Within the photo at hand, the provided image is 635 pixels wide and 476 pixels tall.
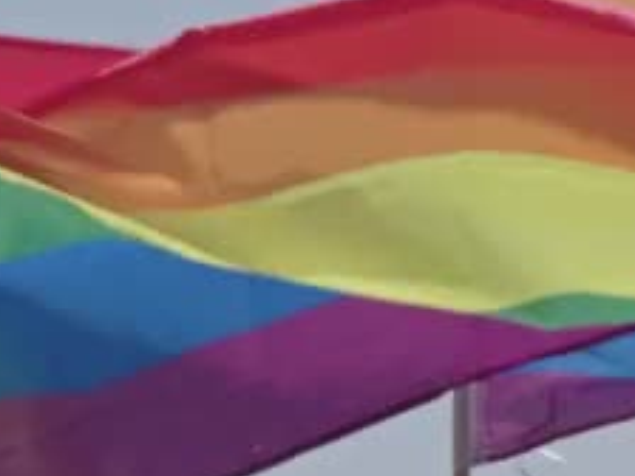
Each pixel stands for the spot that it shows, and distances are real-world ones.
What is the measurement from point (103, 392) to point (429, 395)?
2.13 feet

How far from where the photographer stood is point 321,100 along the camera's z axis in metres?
9.72

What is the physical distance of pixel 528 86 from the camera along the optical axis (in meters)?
9.85

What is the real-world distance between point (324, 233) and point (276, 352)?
0.41m

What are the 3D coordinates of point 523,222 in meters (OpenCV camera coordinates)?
(0.40, -0.03, 9.42)

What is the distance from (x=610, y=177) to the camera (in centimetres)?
972

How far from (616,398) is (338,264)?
10.2 feet

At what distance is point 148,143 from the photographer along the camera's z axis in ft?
30.9

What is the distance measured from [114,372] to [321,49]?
46.1 inches

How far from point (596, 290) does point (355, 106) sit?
0.71 m

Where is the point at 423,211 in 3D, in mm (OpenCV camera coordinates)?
(207, -52, 9404)

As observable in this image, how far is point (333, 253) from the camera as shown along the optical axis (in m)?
9.31

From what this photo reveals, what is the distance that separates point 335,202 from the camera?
30.8 ft

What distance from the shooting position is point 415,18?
993 centimetres

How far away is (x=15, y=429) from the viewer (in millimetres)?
8637

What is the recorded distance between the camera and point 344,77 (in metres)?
9.77

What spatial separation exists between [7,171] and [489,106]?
3.86 feet

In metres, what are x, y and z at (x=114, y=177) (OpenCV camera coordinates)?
(-0.39, -0.12, 9.27)
